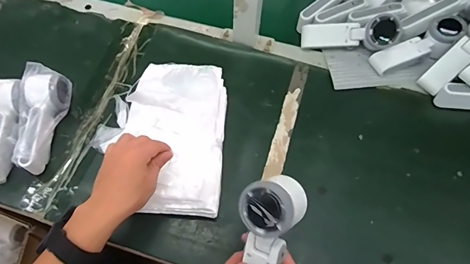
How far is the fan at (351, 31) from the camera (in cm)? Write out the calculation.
Edges: (300, 44), (401, 29)
True span ≈ 18.2 cm
Span in pixels = √((401 − 300)² + (44 − 29)²) = 102 px
Focal length ≈ 340 px
Distance from the camera = focal length × true span / span in pixels = 340 × 18.2 / 102 = 60.7 cm
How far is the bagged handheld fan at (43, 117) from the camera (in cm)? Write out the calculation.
Edges: (53, 70), (21, 168)
True span ≈ 16.7 cm
Span in pixels = √((53 − 21)² + (168 − 70)²) = 103 px
Distance from the camera = focal length × true span / span in pixels = 340 × 16.7 / 103 = 55.1 cm
